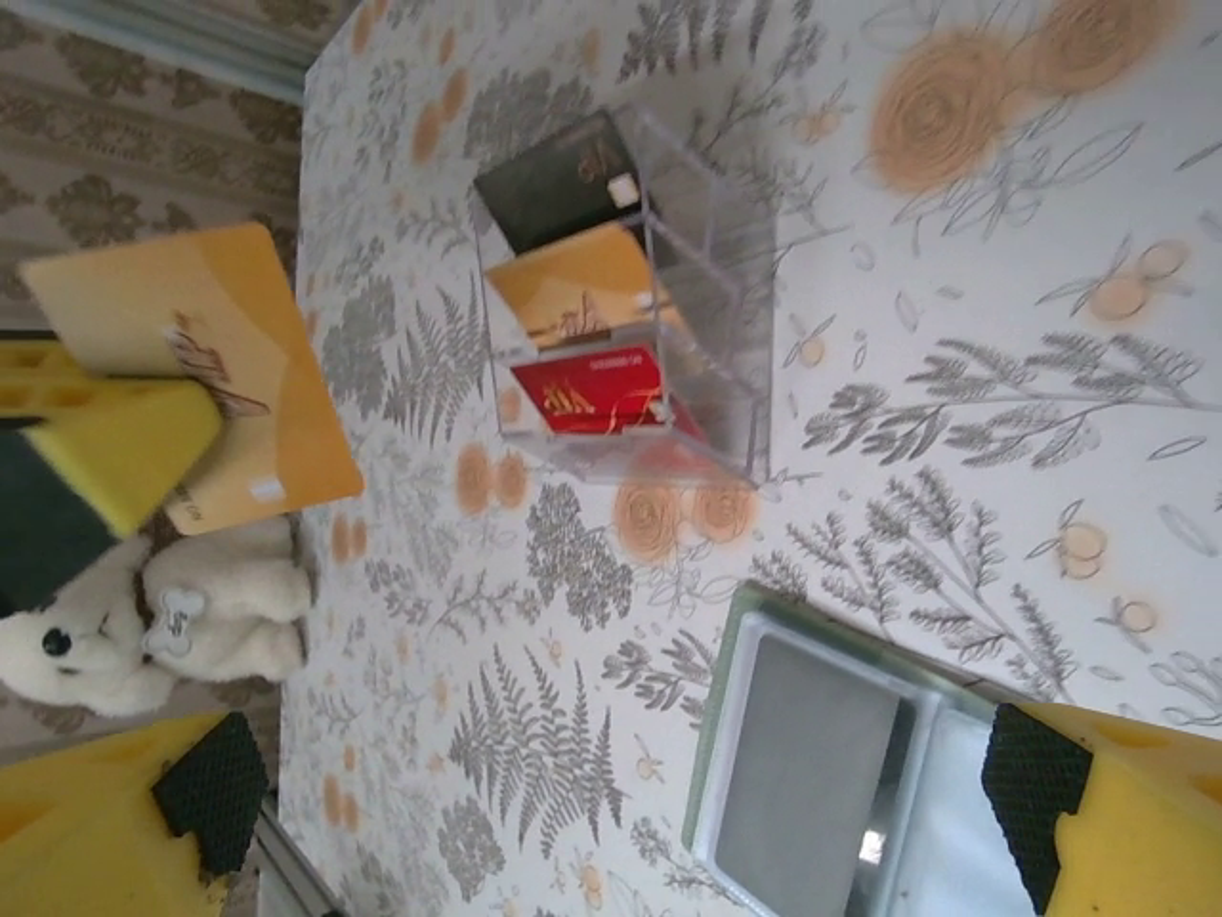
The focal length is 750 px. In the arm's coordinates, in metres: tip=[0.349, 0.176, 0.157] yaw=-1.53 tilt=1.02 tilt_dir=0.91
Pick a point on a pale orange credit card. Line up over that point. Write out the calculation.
Pale orange credit card: at (193, 304)
Going straight down, the gripper lands at: (1076, 644)
Gap right in the image ≈ -0.123 m
Gap up in the image ≈ 0.087 m
Image right, in the arm's axes = (cos(yaw), sin(yaw)) = (cos(-1.53), sin(-1.53)) = (0.041, -0.999)
Image up, in the arm's axes = (-sin(yaw), cos(yaw)) = (0.999, 0.041)
Move = gap right * image right + gap up * image up = -0.123 * (0.041, -0.999) + 0.087 * (0.999, 0.041) = (0.082, 0.126) m
Target = tip + move = (0.349, 0.176) + (0.082, 0.126) = (0.431, 0.302) m
Length of the move = sqrt(0.082^2 + 0.126^2) = 0.150 m
Lined up already (within 0.02 m)? 0.150 >= 0.02, so no
